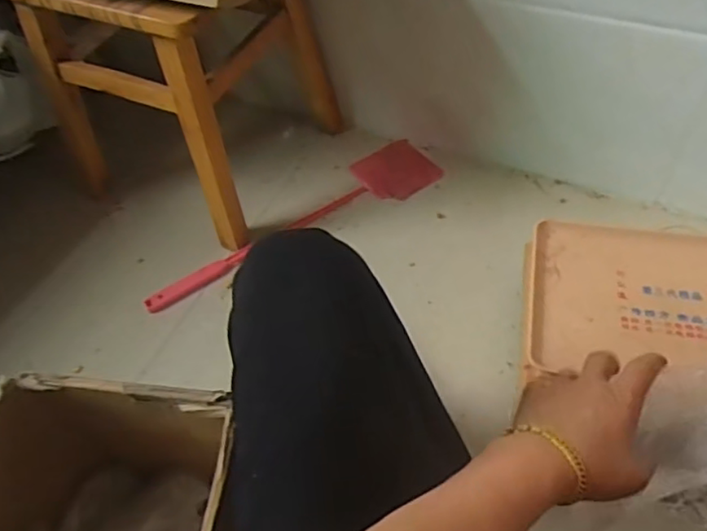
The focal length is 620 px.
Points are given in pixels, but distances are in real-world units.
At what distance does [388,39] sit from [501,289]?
1.397ft

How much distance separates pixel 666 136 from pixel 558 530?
57.3 centimetres

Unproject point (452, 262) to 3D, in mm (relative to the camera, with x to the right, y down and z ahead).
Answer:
(155, -4, 964)

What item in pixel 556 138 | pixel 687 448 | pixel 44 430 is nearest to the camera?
pixel 687 448

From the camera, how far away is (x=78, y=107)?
959mm

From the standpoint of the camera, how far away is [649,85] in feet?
2.788

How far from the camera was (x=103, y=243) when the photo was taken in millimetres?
1015

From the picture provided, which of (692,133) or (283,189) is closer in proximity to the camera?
(692,133)

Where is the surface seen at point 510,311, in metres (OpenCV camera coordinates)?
(0.227, 0.067, 0.894)

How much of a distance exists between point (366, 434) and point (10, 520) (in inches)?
13.65

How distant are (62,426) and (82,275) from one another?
44.1 cm

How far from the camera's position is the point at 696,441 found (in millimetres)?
460

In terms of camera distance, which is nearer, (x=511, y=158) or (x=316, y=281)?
(x=316, y=281)

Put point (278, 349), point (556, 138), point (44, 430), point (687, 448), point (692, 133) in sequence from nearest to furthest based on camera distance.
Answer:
1. point (278, 349)
2. point (687, 448)
3. point (44, 430)
4. point (692, 133)
5. point (556, 138)

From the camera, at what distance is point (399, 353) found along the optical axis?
412 millimetres

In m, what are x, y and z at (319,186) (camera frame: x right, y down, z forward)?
(-0.058, -0.134, 1.055)

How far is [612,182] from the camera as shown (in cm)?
98.8

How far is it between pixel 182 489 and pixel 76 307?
0.441 meters

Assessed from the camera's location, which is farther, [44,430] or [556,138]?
[556,138]

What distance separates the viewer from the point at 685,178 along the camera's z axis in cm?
93.4

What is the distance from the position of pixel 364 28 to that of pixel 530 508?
801 millimetres

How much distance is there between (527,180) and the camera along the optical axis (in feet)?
3.404

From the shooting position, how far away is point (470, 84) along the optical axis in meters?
0.976
